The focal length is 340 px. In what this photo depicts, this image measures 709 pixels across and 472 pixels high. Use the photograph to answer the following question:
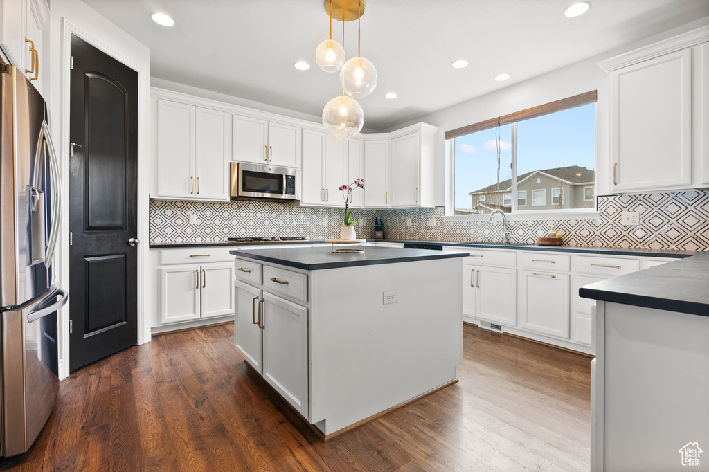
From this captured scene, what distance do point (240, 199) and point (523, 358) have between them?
346 centimetres

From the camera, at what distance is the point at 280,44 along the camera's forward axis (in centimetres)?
299

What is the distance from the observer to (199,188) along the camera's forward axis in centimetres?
372

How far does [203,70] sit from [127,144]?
3.85 ft

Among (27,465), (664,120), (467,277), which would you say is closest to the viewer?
(27,465)

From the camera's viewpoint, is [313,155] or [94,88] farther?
[313,155]

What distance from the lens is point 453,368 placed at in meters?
2.28

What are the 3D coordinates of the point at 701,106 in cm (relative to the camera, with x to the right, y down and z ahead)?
(242, -91, 238)

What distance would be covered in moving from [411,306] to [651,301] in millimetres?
1342

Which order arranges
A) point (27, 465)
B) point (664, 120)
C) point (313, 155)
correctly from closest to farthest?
1. point (27, 465)
2. point (664, 120)
3. point (313, 155)

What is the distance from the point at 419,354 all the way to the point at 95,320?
2.43m

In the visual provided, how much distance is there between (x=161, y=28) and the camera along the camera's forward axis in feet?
9.09

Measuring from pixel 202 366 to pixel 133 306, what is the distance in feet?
3.09

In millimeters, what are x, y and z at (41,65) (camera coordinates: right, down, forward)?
(-2042, -1115, 2225)

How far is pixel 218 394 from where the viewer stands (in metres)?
2.11

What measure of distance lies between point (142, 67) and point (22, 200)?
2.02 m

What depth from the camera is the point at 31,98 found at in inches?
64.6

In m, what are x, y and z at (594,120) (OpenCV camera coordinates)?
(2.28, -1.10, 3.24)

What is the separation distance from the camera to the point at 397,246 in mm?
4645

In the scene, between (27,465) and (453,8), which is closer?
(27,465)

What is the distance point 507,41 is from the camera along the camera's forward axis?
9.52ft

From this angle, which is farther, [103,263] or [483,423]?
[103,263]

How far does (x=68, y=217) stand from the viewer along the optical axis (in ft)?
7.82
